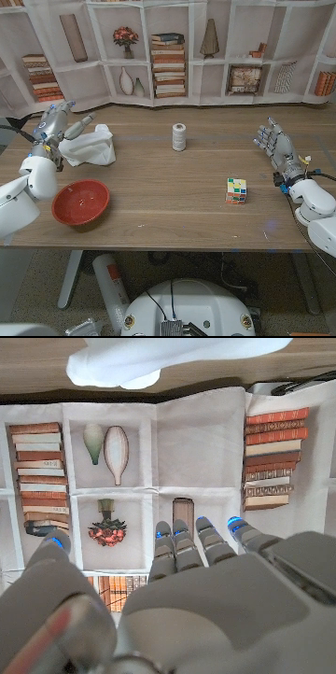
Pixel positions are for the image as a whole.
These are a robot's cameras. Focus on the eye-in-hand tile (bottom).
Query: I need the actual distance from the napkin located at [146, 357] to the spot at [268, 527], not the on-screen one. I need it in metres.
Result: Roughly 0.49 metres
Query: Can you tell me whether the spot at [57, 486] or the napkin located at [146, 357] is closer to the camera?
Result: The napkin located at [146, 357]
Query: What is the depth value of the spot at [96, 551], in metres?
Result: Roughly 0.52 metres
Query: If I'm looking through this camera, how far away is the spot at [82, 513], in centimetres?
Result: Roughly 49 centimetres
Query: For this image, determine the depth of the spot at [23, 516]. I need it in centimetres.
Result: Roughly 49 centimetres
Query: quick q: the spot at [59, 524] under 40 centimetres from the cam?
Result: No
